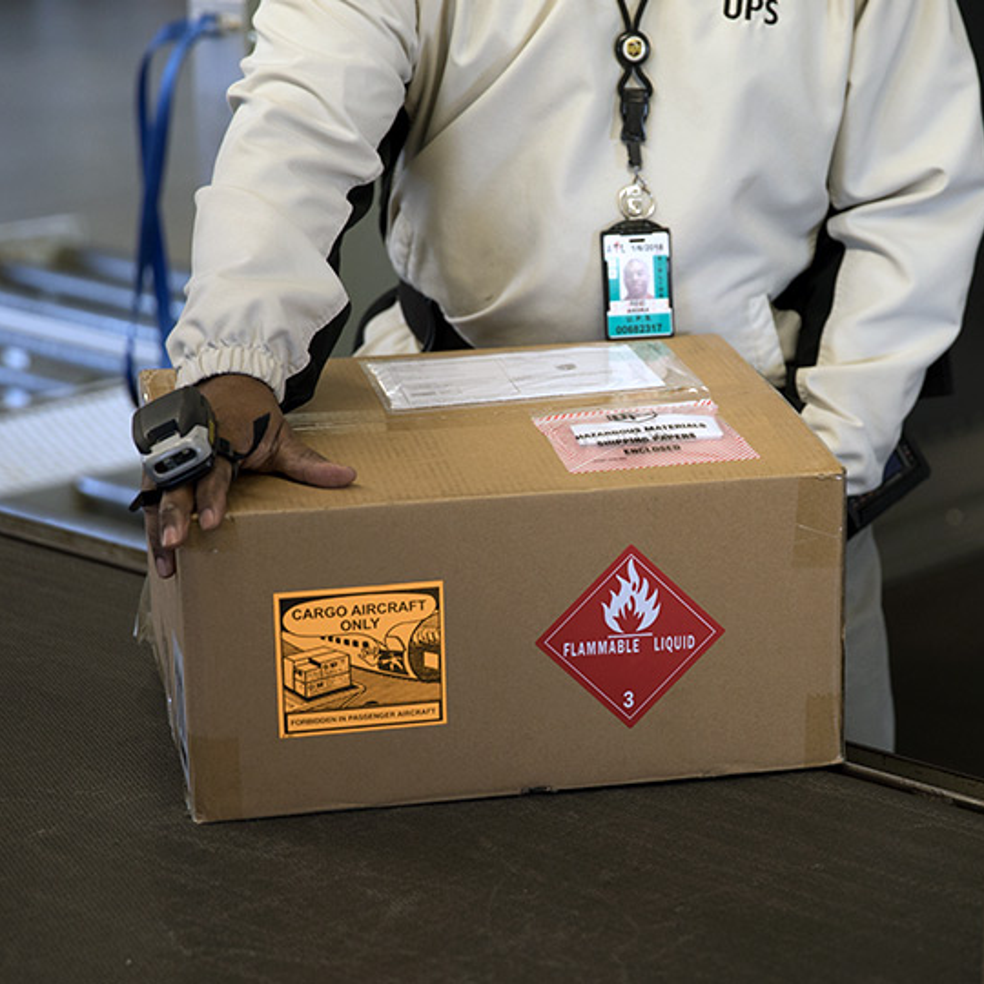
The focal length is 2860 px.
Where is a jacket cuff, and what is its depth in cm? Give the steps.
Position in the image: (232, 365)
Edge pixels: (179, 363), (287, 372)
Apparent size = √((287 − 179)² + (372 − 363)²) = 108 px
Physical size ≈ 8.6 cm
Distance = focal length × physical size ÷ apparent size = 2860 × 8.6 ÷ 108 = 227.7 cm
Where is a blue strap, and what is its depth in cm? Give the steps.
Position in the image: (152, 179)
Edge pixels: (133, 401), (174, 22)
Apparent size = √((174 − 133)² + (401 − 22)²) = 381 px
Physical size ≈ 53.5 cm
Distance = focal length × physical size ÷ apparent size = 2860 × 53.5 ÷ 381 = 401.6 cm
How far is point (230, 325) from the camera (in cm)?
231.5
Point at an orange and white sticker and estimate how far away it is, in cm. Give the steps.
Position in the image: (644, 438)
Edge pixels: (545, 436), (742, 438)
Apparent size = √((742 − 545)² + (438 − 436)²) = 197 px
Physical size ≈ 15.4 cm
Distance = focal length × physical size ÷ apparent size = 2860 × 15.4 ÷ 197 = 223.6 cm
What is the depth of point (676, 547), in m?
2.17
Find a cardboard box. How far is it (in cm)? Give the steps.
Position in the image: (511, 587)
Edge pixels: (161, 658), (839, 527)
Apparent size = √((839 − 161)² + (658 − 527)²) = 691 px
Physical size ≈ 52.7 cm
Distance = focal length × physical size ÷ apparent size = 2860 × 52.7 ÷ 691 = 218.1 cm
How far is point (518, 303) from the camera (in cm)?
271.0
